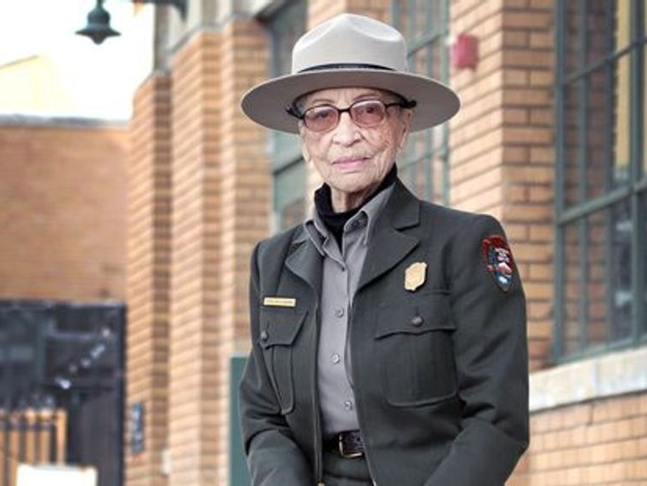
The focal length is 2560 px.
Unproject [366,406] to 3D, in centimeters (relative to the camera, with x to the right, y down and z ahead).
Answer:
(8, 30, 478)

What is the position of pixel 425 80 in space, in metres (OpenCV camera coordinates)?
(0.20, -0.31, 4.94)

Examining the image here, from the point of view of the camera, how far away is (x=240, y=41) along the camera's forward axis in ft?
49.8

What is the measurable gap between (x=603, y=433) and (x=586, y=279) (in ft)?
3.18

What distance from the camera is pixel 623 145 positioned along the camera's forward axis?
9.96m

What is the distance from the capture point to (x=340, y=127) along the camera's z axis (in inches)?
195

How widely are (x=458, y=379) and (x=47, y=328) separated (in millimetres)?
19535

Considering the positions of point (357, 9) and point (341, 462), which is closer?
point (341, 462)

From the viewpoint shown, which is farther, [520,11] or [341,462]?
[520,11]

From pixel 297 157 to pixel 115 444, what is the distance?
15.9 ft

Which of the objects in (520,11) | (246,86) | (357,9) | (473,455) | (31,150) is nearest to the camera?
(473,455)

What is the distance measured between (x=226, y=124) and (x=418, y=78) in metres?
10.4

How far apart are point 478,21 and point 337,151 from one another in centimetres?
607

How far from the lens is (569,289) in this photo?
10.5 meters

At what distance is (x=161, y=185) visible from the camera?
17.1m

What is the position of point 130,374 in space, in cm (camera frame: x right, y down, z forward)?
(-137, 93, 1818)

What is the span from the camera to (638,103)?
9.72m

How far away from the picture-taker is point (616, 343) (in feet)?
32.2

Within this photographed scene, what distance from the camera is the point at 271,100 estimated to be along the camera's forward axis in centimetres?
513

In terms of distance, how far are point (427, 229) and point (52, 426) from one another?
16.1m

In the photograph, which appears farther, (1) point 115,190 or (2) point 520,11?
(1) point 115,190

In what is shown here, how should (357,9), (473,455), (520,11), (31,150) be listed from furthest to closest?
1. (31,150)
2. (357,9)
3. (520,11)
4. (473,455)

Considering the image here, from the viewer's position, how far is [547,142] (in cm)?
1061
